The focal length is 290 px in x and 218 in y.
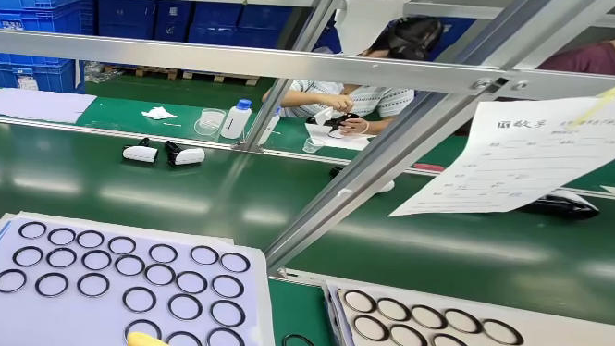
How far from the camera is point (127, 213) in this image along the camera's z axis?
44.53 inches

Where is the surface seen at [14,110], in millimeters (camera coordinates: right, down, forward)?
(-1100, -408, 903)

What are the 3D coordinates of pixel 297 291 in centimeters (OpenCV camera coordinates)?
(-0.2, 33.6, 70.3)

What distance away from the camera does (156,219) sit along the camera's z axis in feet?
3.95

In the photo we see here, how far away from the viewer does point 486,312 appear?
812mm

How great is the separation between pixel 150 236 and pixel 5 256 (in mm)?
283

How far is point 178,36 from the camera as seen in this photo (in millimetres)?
3955

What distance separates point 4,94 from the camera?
1042 millimetres

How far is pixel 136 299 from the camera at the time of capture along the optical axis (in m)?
0.39

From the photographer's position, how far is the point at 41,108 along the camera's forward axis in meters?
0.99

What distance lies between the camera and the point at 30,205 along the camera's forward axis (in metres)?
0.81

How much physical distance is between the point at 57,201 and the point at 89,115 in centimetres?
52.4

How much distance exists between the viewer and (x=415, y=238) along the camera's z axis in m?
1.02

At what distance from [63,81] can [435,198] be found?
1.75m

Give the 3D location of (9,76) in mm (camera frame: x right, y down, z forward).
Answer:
(-1382, -748, 1123)
